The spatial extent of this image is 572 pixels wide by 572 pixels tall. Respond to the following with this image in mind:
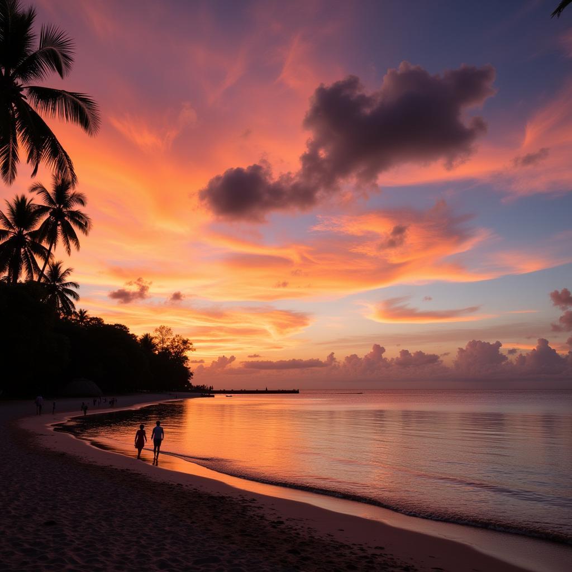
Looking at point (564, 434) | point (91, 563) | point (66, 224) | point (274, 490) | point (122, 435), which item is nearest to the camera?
point (91, 563)

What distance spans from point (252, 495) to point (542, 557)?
9.20 meters

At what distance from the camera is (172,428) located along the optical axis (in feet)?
144

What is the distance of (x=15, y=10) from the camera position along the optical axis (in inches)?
682

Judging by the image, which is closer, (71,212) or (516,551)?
(516,551)

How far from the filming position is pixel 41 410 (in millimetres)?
47969

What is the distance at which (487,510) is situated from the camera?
15.8 m

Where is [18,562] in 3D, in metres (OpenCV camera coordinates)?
(-4.42, 4.58, 7.34)

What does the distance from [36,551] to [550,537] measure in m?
13.4

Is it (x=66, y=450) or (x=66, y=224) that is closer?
(x=66, y=450)

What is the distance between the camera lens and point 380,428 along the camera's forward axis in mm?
47781

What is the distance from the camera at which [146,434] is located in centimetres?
3591

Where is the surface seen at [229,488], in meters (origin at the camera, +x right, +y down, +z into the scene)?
(-2.19, 7.82, 17.14)

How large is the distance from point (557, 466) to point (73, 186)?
29655 millimetres

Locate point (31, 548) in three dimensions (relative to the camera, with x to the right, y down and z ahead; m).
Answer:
(-4.59, 4.72, 7.99)

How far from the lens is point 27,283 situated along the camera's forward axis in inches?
2183

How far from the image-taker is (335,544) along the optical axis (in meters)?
10.4

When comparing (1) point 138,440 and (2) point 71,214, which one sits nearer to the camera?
(1) point 138,440

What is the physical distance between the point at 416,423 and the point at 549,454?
83.7 ft

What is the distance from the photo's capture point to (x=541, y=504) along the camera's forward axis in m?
16.9

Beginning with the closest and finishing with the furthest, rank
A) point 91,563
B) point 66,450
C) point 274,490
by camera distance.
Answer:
point 91,563 < point 274,490 < point 66,450

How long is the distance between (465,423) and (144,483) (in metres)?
48.0

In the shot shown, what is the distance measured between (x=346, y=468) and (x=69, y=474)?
1358cm
